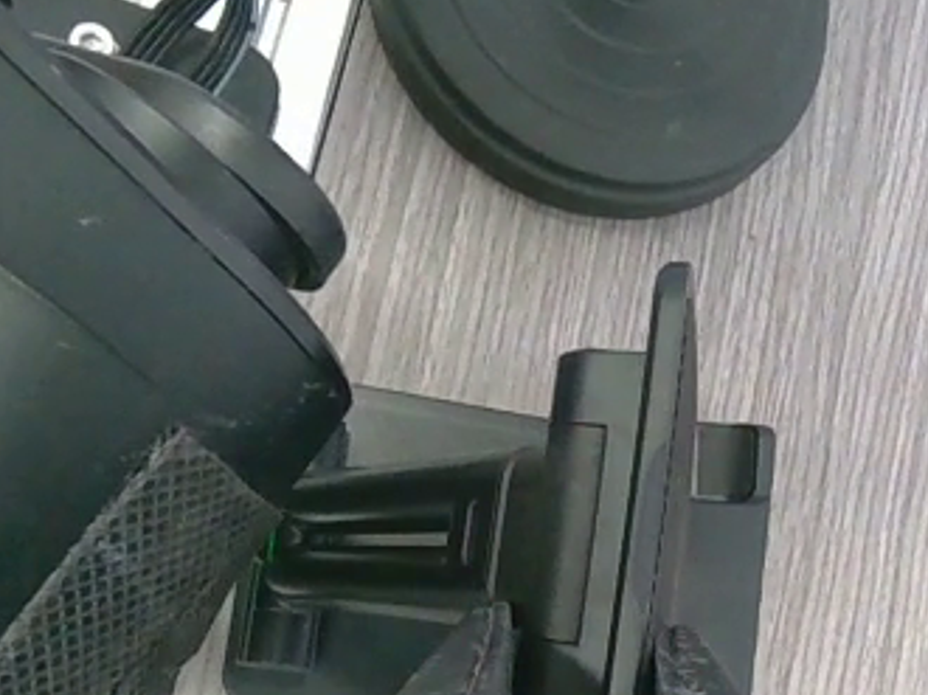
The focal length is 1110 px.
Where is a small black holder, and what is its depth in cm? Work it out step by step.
Location: (600, 12)
Endpoints: (378, 26), (825, 26)
Apparent size = 825 − 378 = 447 px
Real size ≈ 10.6 cm
Depth = focal length × real size / apparent size = 1110 × 10.6 / 447 = 26.3 cm
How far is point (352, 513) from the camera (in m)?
0.183
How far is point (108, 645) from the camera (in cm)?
10.5
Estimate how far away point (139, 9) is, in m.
0.224
